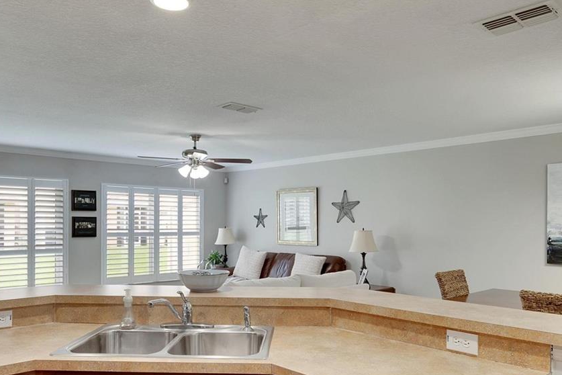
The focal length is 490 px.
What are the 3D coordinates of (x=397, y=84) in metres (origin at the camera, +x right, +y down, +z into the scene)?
(0.82, -0.72, 3.52)

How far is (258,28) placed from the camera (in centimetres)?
259

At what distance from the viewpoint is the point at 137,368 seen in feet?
6.06

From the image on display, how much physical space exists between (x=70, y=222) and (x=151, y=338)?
17.3ft

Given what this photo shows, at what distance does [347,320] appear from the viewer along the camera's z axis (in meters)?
2.44

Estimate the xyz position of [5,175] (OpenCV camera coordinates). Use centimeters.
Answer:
(-366, -15, 654)

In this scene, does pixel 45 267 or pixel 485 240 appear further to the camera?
pixel 45 267

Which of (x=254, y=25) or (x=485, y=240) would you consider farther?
(x=485, y=240)

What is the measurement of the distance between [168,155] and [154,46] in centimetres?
423

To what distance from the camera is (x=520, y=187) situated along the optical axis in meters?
5.13

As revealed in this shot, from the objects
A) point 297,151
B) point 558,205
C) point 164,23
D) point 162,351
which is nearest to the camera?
point 162,351

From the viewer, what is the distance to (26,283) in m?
6.57

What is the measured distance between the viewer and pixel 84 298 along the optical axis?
100 inches

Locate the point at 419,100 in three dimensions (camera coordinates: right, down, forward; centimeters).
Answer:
(111, -68, 397)

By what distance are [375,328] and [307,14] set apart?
1.54 metres

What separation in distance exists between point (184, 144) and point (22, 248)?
2745 mm

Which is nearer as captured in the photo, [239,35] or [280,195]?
[239,35]

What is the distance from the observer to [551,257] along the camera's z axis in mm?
4800

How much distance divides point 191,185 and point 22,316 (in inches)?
242

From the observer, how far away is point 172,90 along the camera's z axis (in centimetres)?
374

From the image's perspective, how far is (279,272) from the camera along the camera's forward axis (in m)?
7.37

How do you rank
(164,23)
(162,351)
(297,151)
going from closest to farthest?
1. (162,351)
2. (164,23)
3. (297,151)

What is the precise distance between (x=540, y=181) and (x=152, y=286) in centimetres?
407
